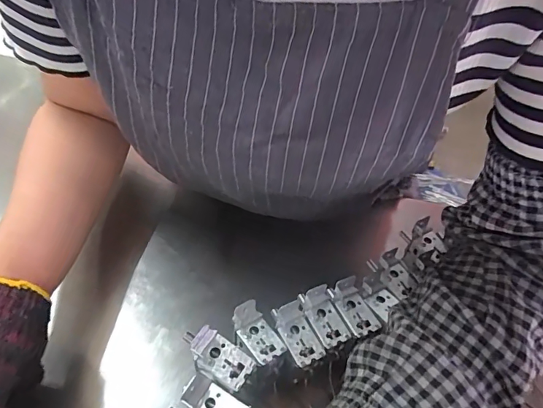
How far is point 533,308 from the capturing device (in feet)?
0.868

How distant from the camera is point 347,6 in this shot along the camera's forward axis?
21.8 centimetres

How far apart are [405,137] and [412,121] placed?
0.036ft

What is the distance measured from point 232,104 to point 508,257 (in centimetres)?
20.0

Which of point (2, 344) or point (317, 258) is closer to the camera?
point (2, 344)

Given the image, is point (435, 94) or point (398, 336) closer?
point (435, 94)

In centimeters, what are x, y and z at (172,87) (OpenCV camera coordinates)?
(-6.0, -7.0, 26.0)

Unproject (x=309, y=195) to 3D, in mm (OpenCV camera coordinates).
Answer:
(27, -6, 307)

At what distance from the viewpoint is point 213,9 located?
0.238 m

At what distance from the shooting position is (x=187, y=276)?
0.394 m

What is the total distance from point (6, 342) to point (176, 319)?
132 millimetres

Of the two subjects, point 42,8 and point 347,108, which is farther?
point 42,8

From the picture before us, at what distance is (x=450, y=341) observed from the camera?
0.867 feet

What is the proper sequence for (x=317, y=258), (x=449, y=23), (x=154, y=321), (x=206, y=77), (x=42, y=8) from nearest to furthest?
(x=449, y=23)
(x=206, y=77)
(x=42, y=8)
(x=154, y=321)
(x=317, y=258)

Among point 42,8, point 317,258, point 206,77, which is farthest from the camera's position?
point 317,258

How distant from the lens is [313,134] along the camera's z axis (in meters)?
0.265

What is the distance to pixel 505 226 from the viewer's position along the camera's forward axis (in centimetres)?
27.7

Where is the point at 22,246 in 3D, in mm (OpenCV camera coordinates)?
(-174, 30, 301)

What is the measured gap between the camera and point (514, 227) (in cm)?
27.3

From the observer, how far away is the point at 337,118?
25.6 centimetres

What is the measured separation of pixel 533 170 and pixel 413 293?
120mm

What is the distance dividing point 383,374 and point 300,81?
0.179 meters

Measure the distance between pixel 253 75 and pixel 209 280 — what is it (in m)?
0.207
